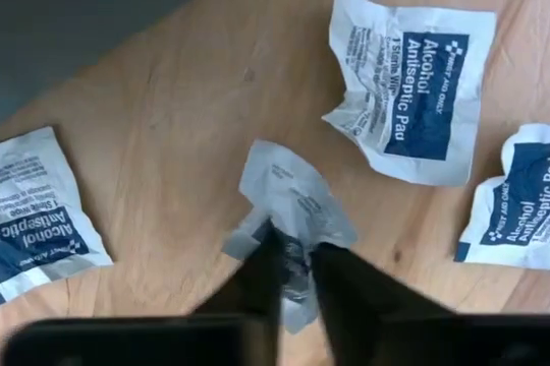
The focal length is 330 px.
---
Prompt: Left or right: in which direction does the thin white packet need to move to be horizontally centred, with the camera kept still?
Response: left

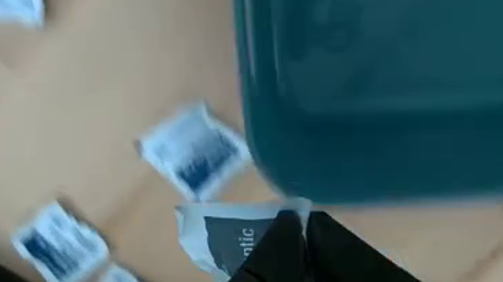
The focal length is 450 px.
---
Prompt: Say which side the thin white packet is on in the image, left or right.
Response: left

